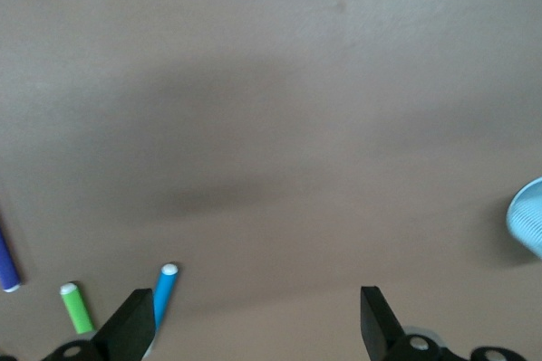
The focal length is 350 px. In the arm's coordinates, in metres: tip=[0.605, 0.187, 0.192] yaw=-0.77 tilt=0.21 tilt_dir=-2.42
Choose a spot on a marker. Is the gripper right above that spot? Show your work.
Marker: pixel (71, 294)
Spot straight below the gripper: (271, 165)
Gap right in the image ~ -0.224 m
Gap up in the image ~ -0.143 m
Image right, in the arm's axes = (cos(yaw), sin(yaw)) = (cos(-0.77), sin(-0.77)) = (0.718, -0.696)
Image up, in the arm's axes = (-sin(yaw), cos(yaw)) = (0.696, 0.718)
Move = gap right * image right + gap up * image up = -0.224 * (0.718, -0.696) + (-0.143) * (0.696, 0.718) = (-0.260, 0.053) m
Goal = tip + move = (0.605, 0.187) + (-0.260, 0.053) = (0.345, 0.240) m
Distance to move = sqrt((-0.260)**2 + 0.053**2) = 0.265 m
Lined up (within 0.02 m)? 0.265 >= 0.02, so no
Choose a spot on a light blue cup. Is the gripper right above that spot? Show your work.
Light blue cup: pixel (537, 214)
Spot straight below the gripper: (271, 165)
Gap right in the image ~ 0.259 m
Gap up in the image ~ -0.046 m
Image right, in the arm's axes = (cos(yaw), sin(yaw)) = (cos(-0.77), sin(-0.77)) = (0.718, -0.696)
Image up, in the arm's axes = (-sin(yaw), cos(yaw)) = (0.696, 0.718)
Move = gap right * image right + gap up * image up = 0.259 * (0.718, -0.696) + (-0.046) * (0.696, 0.718) = (0.154, -0.213) m
Goal = tip + move = (0.605, 0.187) + (0.154, -0.213) = (0.759, -0.026) m
Distance to move = sqrt(0.154**2 + (-0.213)**2) = 0.263 m
Lined up (within 0.02 m)? 0.263 >= 0.02, so no
